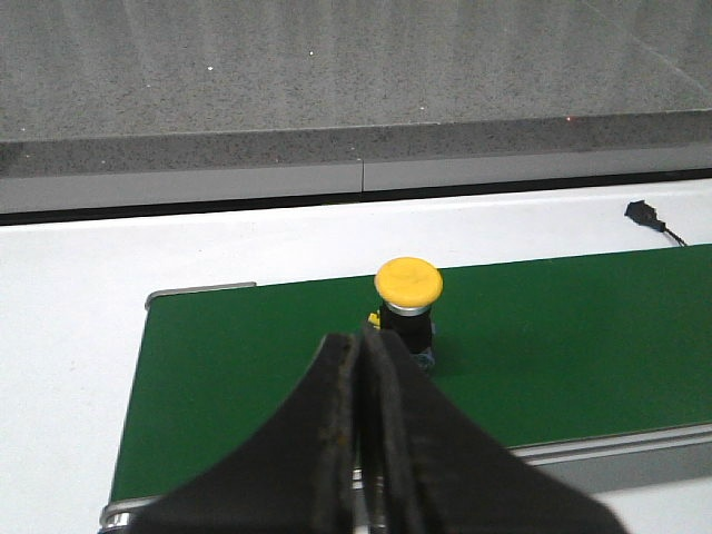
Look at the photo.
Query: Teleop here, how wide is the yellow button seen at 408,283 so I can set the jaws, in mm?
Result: 36mm
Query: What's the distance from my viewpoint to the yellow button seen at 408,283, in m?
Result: 0.298m
